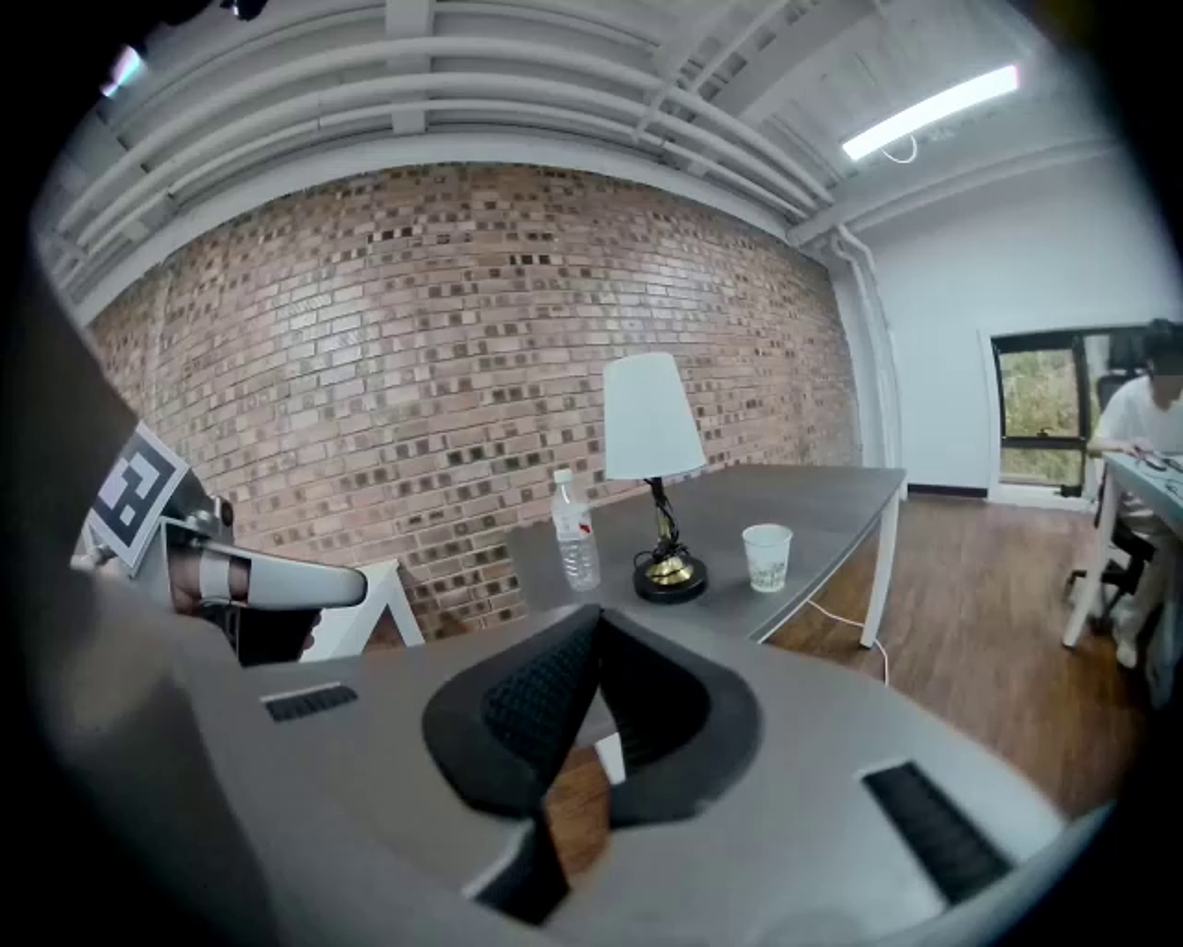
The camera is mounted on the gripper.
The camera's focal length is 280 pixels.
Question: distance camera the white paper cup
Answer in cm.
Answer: It's 36.4 cm away.

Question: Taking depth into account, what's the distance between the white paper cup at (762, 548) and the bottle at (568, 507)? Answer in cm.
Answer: ~31.8 cm

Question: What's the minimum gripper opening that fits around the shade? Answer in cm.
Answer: Just about 12.2 cm.

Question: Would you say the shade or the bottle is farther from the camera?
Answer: The farther one is the bottle.

